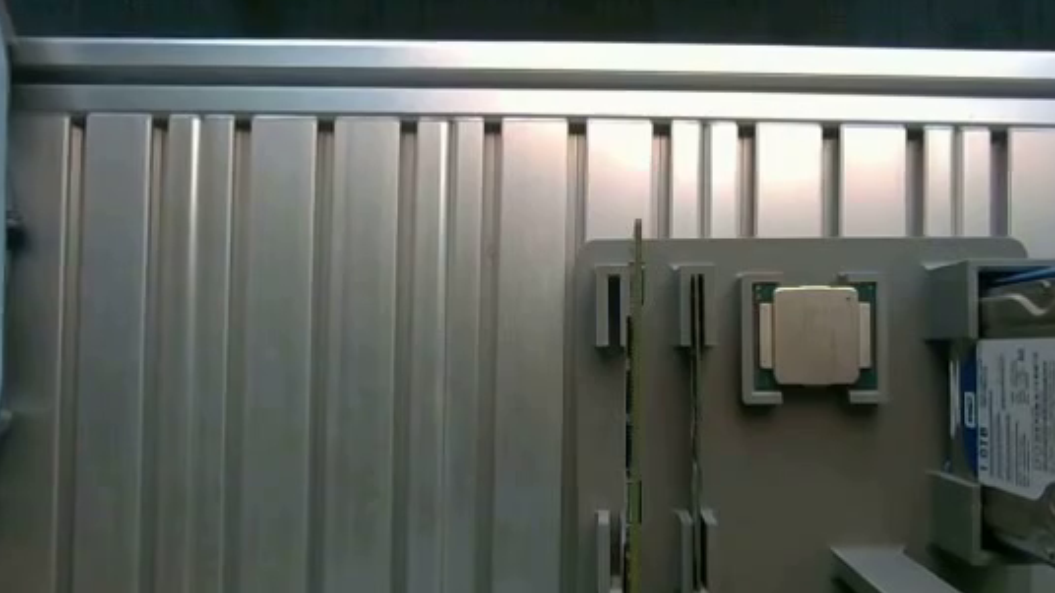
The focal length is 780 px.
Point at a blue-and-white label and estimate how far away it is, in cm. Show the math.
Location: (1038, 398)
Edge pixels: (1038, 339), (1038, 497)
Span in the image = 497 - 339 = 158 px
Physical span ≈ 5.7 cm
Depth = focal length * physical span / span in the image = 780 * 5.7 / 158 = 28.1 cm
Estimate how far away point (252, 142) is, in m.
0.36
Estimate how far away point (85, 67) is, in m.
0.36
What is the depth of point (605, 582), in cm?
33.9
